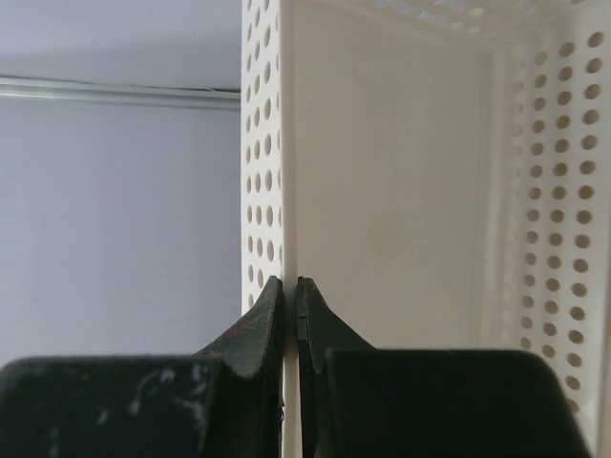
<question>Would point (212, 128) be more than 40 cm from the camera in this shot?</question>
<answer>yes</answer>
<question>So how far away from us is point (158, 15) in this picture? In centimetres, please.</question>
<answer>Around 43 cm.</answer>
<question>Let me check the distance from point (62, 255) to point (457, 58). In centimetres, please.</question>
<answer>77 cm or so.</answer>
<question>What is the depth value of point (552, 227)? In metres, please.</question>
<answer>It's roughly 0.23 m from the lens.</answer>
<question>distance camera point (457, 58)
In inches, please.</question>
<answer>9 in, roughly.</answer>
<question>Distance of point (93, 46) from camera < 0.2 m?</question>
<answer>no</answer>
